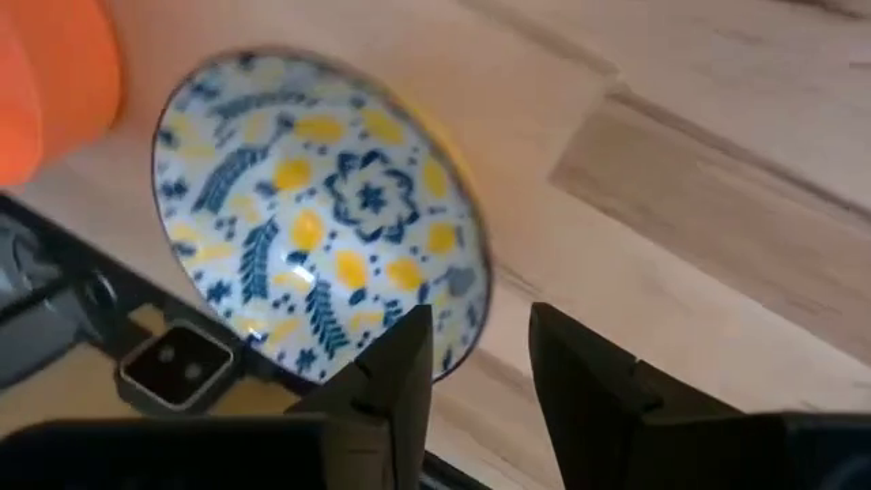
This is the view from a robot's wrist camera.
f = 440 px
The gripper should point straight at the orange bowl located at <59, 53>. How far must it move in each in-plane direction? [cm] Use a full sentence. The sideways and vertical offset from the gripper's axis to the orange bowl is 16.1 cm to the left and 6.7 cm up.
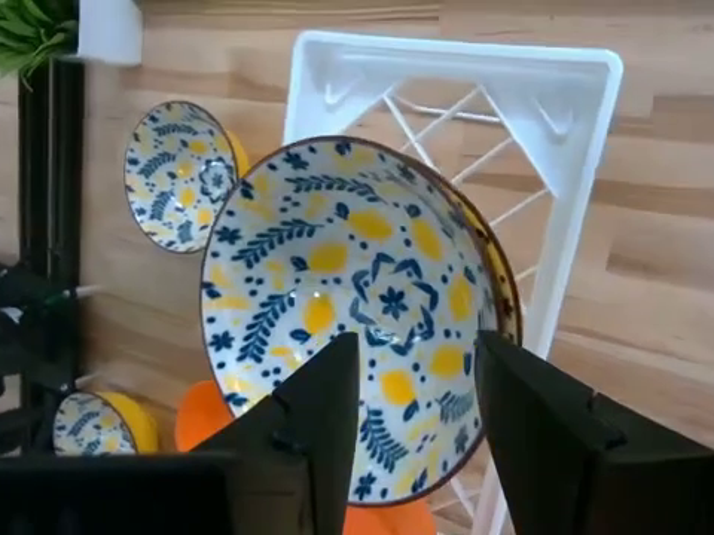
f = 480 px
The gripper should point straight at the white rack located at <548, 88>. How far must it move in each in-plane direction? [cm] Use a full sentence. The sideways and vertical offset from the gripper's axis to the white rack located at <548, 88> is 5.8 cm to the right and 5.6 cm up.
